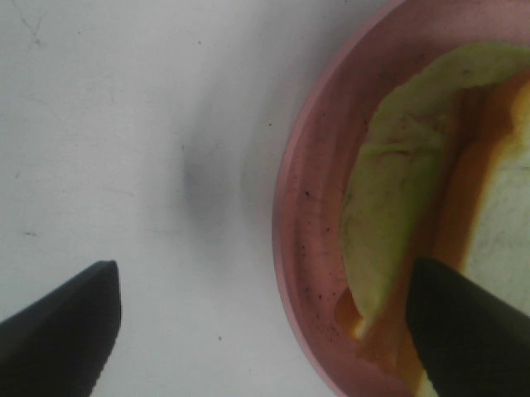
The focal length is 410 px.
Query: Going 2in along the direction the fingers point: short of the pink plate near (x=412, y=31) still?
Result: Yes.
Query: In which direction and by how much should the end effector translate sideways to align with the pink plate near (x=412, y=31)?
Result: Seen from the wrist camera, the pink plate near (x=412, y=31) is offset from the fingertips by 6.1cm to the right.
